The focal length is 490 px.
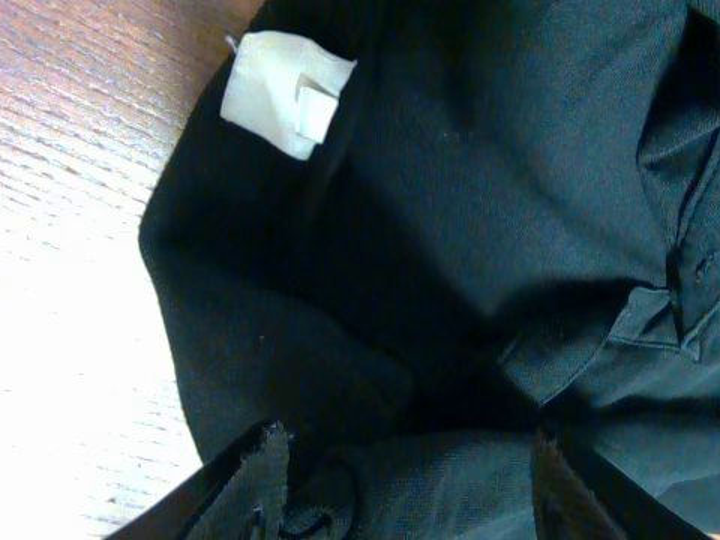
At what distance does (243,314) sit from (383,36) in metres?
0.090

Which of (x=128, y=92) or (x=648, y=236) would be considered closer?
(x=128, y=92)

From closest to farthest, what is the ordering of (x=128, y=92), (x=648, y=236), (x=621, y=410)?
1. (x=128, y=92)
2. (x=648, y=236)
3. (x=621, y=410)

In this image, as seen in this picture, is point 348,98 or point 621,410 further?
point 621,410

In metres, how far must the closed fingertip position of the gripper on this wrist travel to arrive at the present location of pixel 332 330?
0.063

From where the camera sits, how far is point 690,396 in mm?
222

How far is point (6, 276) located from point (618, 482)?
152 mm

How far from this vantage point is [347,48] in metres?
0.140

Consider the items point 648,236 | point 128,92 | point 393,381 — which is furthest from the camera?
point 648,236

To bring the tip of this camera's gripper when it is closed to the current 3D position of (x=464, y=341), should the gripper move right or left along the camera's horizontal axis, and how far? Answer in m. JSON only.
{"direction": "right", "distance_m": 0.032}

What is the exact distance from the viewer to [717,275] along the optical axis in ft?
0.611

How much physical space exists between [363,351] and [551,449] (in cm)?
8.4

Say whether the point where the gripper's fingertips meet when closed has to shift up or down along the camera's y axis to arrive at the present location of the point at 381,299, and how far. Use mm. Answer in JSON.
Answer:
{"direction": "up", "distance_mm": 24}

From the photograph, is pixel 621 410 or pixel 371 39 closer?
pixel 371 39

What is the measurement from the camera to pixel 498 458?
0.492ft

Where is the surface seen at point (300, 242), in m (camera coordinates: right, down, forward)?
(-0.018, -0.009, 0.155)

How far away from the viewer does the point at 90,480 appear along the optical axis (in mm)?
163

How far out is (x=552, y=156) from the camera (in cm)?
16.0

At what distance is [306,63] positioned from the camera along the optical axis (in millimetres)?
134

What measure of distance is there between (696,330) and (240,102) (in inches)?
7.76

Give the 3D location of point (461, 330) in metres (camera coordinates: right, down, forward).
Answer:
(0.037, 0.022, 0.176)

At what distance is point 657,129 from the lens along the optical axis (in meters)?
0.166

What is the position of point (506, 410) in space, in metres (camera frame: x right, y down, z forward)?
(0.055, 0.052, 0.177)

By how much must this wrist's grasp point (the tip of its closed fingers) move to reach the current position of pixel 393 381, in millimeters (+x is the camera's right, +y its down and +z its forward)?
(4, 3, 65)

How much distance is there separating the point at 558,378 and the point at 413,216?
0.084 meters

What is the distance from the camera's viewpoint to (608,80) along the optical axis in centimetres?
15.6

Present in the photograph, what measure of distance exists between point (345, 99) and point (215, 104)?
0.036 meters
